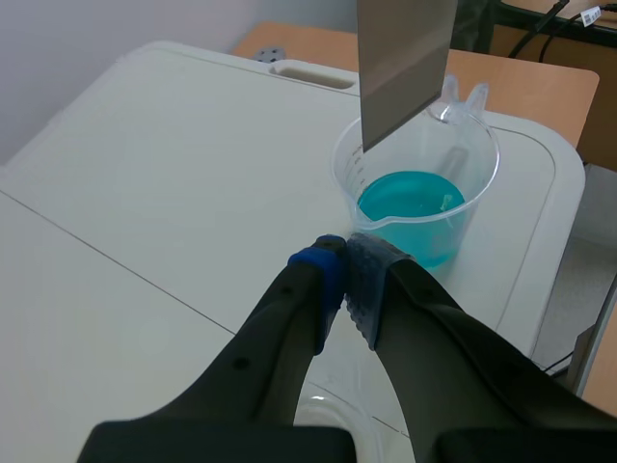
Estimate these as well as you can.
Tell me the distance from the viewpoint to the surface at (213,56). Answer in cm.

49 cm.

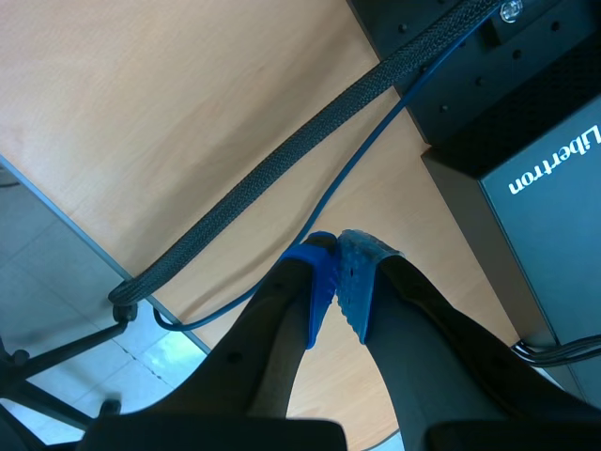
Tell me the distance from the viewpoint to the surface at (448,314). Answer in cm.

8 cm.

